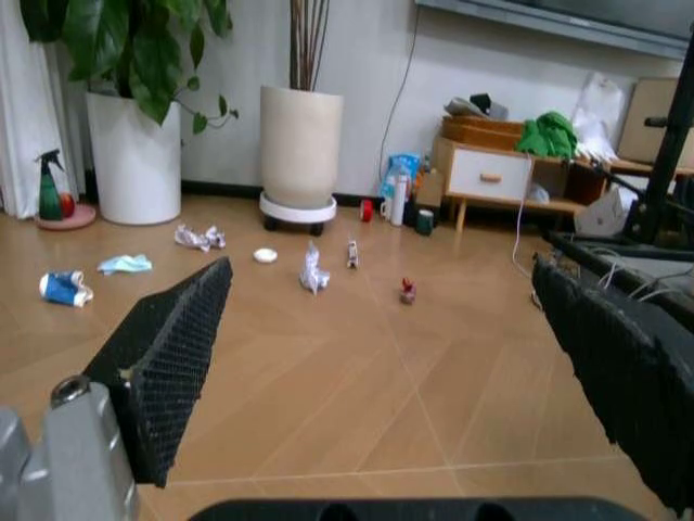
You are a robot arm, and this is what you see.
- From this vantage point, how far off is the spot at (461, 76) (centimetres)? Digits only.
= 207
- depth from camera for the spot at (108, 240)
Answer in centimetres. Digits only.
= 133
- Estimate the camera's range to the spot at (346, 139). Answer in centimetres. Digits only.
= 205
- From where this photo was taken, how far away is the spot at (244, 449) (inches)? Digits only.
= 27
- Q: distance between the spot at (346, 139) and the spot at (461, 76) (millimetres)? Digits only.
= 742
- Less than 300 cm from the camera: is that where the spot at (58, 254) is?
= yes
